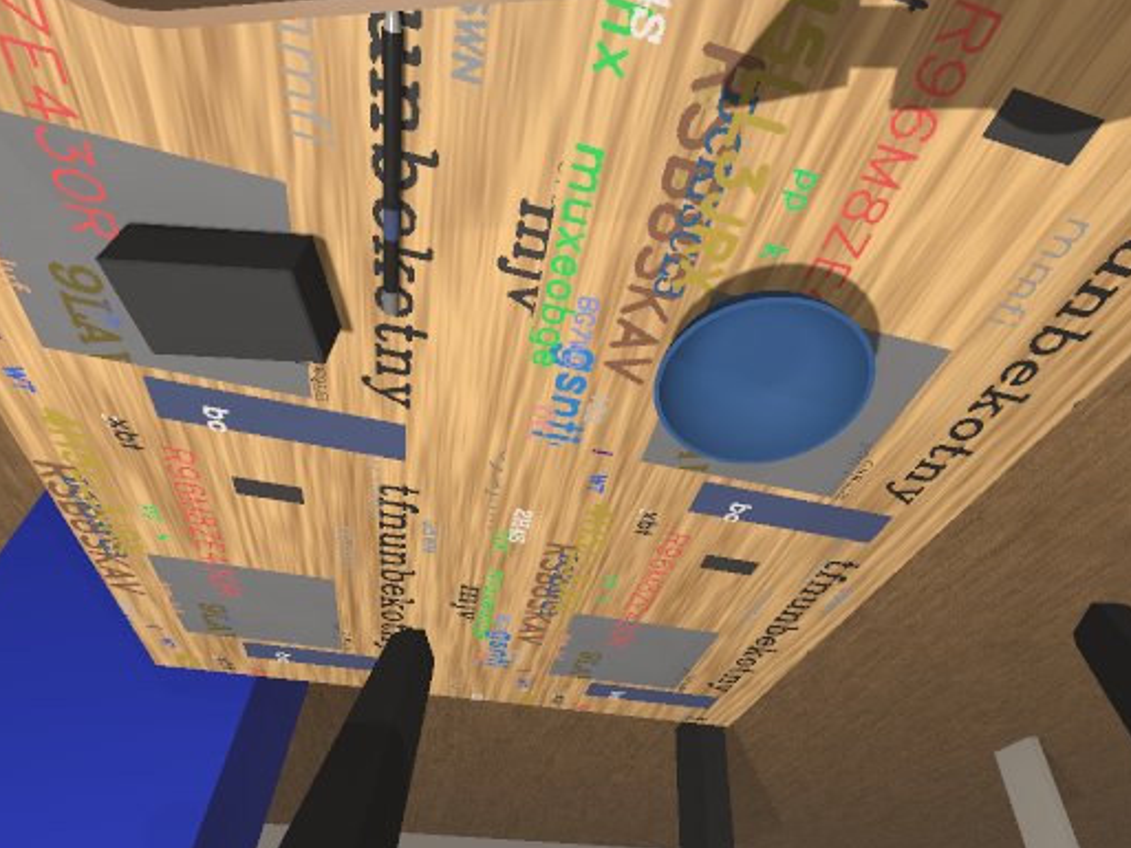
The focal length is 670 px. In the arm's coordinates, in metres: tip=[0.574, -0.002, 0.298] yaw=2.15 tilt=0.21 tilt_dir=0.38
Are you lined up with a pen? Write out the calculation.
Pen: pixel (391, 155)
Where the gripper would land: (682, 44)
Gap right in the image ≈ -0.119 m
Gap up in the image ≈ -0.036 m
Image right, in the arm's axes = (cos(yaw), sin(yaw)) = (cos(2.15), sin(2.15)) = (-0.547, 0.837)
Image up, in the arm's axes = (-sin(yaw), cos(yaw)) = (-0.837, -0.547)
Move = gap right * image right + gap up * image up = -0.119 * (-0.547, 0.837) + (-0.036) * (-0.837, -0.547) = (0.095, -0.080) m
Target = tip + move = (0.574, -0.002) + (0.095, -0.080) = (0.669, -0.082) m
Distance to move = sqrt(0.095^2 + (-0.080)^2) = 0.124 m
Lined up (within 0.02 m)? 0.124 >= 0.02, so no
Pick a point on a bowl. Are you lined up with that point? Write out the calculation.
Bowl: pixel (763, 377)
Where the gripper would land: (682, 44)
Gap right in the image ≈ 0.052 m
Gap up in the image ≈ -0.160 m
Image right, in the arm's axes = (cos(yaw), sin(yaw)) = (cos(2.15), sin(2.15)) = (-0.547, 0.837)
Image up, in the arm's axes = (-sin(yaw), cos(yaw)) = (-0.837, -0.547)
Move = gap right * image right + gap up * image up = 0.052 * (-0.547, 0.837) + (-0.160) * (-0.837, -0.547) = (0.105, 0.131) m
Target = tip + move = (0.574, -0.002) + (0.105, 0.131) = (0.679, 0.129) m
Distance to move = sqrt(0.105^2 + 0.131^2) = 0.168 m
Lined up (within 0.02 m)? 0.168 >= 0.02, so no
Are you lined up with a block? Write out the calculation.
Block: pixel (223, 291)
Where the gripper would land: (682, 44)
Gap right in the image ≈ -0.202 m
Gap up in the image ≈ -0.083 m
Image right, in the arm's axes = (cos(yaw), sin(yaw)) = (cos(2.15), sin(2.15)) = (-0.547, 0.837)
Image up, in the arm's axes = (-sin(yaw), cos(yaw)) = (-0.837, -0.547)
Move = gap right * image right + gap up * image up = -0.202 * (-0.547, 0.837) + (-0.083) * (-0.837, -0.547) = (0.180, -0.124) m
Target = tip + move = (0.574, -0.002) + (0.180, -0.124) = (0.754, -0.126) m
Distance to move = sqrt(0.180^2 + (-0.124)^2) = 0.219 m
Lined up (within 0.02 m)? 0.219 >= 0.02, so no
